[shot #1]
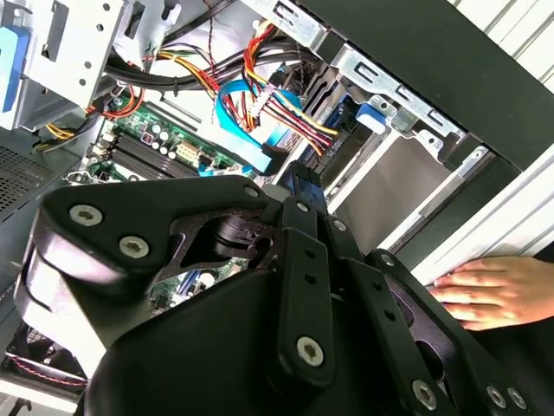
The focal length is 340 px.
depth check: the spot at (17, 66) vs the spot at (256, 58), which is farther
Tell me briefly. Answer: The spot at (256, 58), by depth.
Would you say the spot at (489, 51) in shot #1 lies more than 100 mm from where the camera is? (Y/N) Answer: Y
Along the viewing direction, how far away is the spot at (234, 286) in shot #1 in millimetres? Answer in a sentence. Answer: That's 82 mm.
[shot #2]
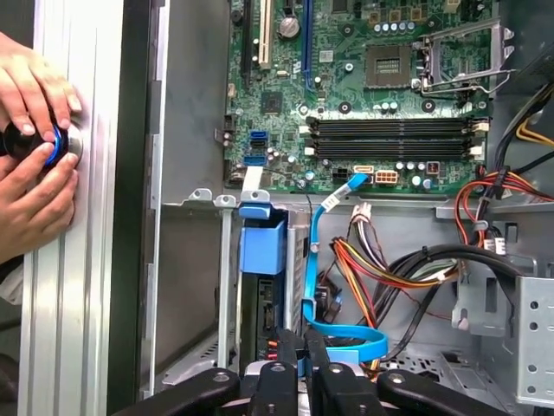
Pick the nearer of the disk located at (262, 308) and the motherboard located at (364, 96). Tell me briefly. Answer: The disk, it seems.
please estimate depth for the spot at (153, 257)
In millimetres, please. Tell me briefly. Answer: Roughly 201 mm from the viewpoint.
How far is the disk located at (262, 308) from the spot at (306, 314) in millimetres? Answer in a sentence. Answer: The distance is about 63 mm.
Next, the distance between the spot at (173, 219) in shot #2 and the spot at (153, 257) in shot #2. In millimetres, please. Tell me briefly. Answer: Roughly 65 mm.
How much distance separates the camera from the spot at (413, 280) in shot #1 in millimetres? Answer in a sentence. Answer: It's 117 mm away.
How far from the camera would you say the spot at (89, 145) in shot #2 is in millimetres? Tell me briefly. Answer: Approximately 410 mm.
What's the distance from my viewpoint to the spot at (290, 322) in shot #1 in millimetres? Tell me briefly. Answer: Roughly 69 mm.
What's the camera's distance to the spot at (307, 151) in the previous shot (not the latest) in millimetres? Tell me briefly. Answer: Estimated at 211 mm.
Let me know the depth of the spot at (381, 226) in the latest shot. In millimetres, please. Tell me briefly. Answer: Roughly 325 mm from the viewpoint.
